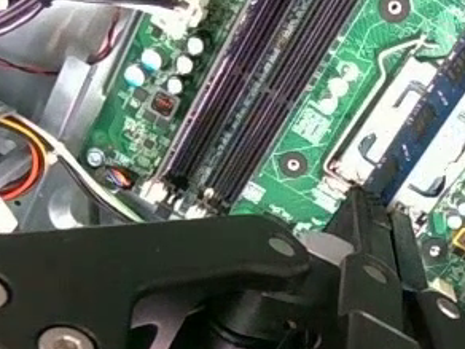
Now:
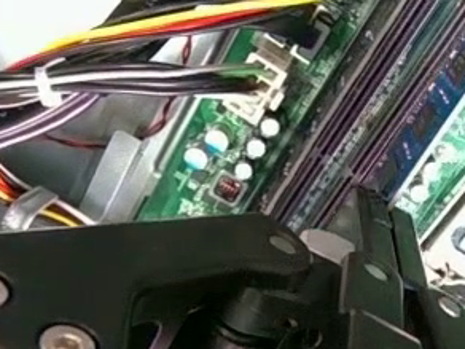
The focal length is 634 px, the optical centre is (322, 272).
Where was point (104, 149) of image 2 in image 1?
[58, 73]
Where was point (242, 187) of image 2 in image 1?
[175, 101]
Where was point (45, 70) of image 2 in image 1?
out of view
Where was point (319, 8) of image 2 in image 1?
out of view
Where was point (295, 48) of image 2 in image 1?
out of view
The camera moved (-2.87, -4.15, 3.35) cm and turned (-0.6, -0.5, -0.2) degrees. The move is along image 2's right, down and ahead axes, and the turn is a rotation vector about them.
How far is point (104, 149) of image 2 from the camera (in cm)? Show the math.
Match in image 1: (58, 73)
Lens distortion: small
Corrected for the turn = (58, 73) rotated by (0.6, 0.5, 0.2) degrees = (64, 65)
Parallax in y = 65 - 149 = -84 px
Pixels from centre = 65 - 272 = -207 px
Depth = (focal length · move down - pixels from centre · move ahead) / parallax = (634 · (-4.15) - (-207) · 3.35) / (-84) = (-2631.1 - (-693.45)) / (-84) = -1937.65 / (-84) = 23.1 cm
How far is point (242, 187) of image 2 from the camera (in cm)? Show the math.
Match in image 1: (175, 101)
Lens distortion: small
Corrected for the turn = (175, 101) rotated by (0.6, 0.5, 0.2) degrees = (181, 94)
Parallax in y = 94 - 187 = -93 px
Pixels from centre = 94 - 272 = -178 px
Depth = (focal length · move down - pixels from centre · move ahead) / parallax = (634 · (-4.15) - (-178) · 3.35) / (-93) = (-2631.1 - (-596.3)) / (-93) = -2034.8 / (-93) = 21.9 cm
